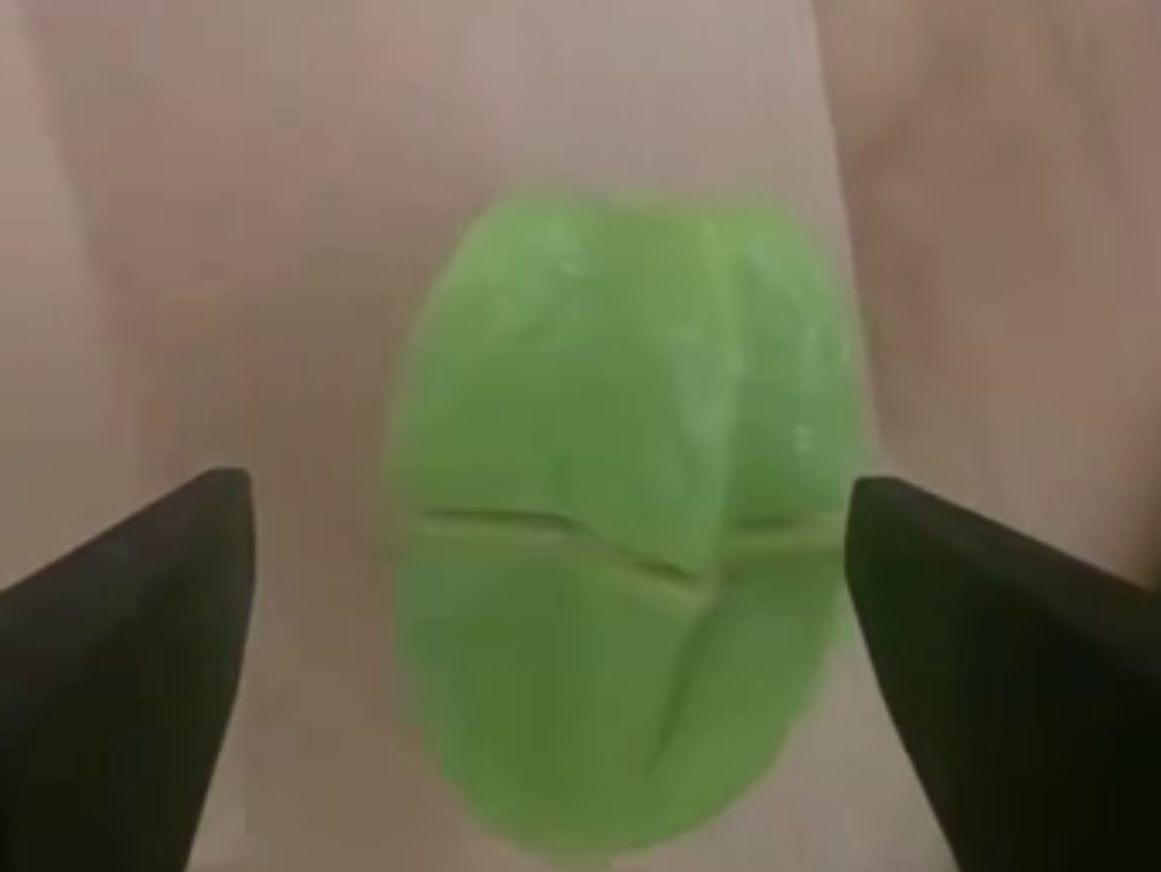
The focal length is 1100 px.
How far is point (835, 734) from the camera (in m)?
0.151
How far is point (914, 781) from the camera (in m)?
0.153
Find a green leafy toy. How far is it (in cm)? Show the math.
Location: (624, 444)
Edges: (626, 202), (626, 849)
Span in the image = 849 - 202 = 647 px
True span ≈ 7.1 cm
Depth = focal length · true span / span in the image = 1100 · 7.1 / 647 = 12.1 cm
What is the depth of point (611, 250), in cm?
11.3
